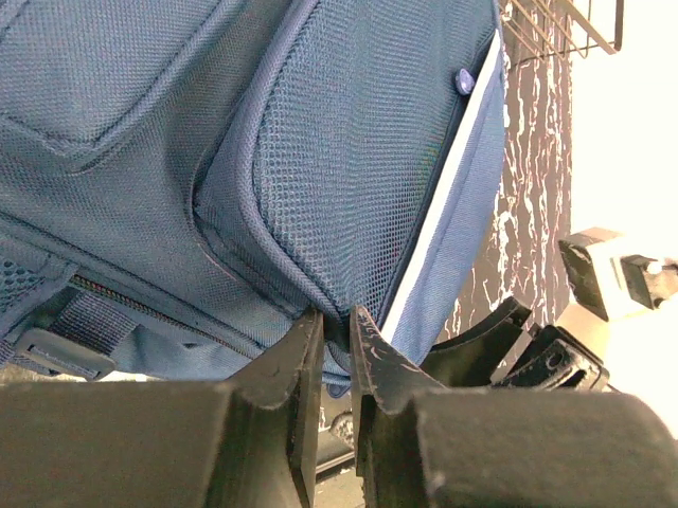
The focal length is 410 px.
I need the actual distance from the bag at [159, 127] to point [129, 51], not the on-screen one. 2.1 cm
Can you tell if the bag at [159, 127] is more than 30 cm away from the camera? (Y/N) N
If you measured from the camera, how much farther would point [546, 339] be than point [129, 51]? 9.6 cm
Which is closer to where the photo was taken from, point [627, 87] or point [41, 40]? point [41, 40]
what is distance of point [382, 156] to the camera 16.7 cm
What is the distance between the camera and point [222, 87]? 13.3 cm
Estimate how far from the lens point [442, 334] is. 47.2 cm
